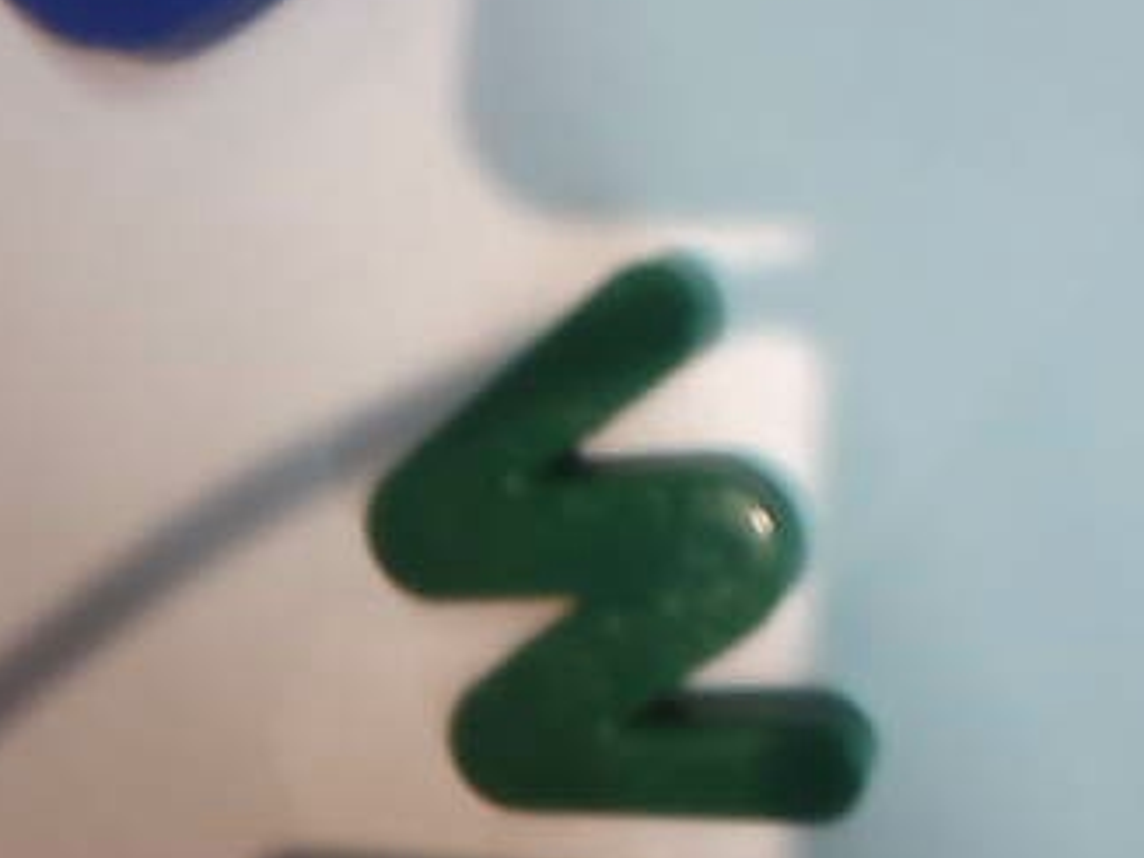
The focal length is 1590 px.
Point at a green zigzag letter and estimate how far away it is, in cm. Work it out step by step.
Pixel: (669, 555)
Endpoints: (521, 357), (688, 814)
Size in pixels = sqrt((688 - 521)^2 + (814 - 357)^2) = 487 px
Actual size ≈ 2.8 cm
Distance from the camera = focal length * actual size / size in pixels = 1590 * 2.8 / 487 = 9.1 cm
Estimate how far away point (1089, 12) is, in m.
0.081
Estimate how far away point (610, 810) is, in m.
0.094
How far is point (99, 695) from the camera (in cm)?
10.3
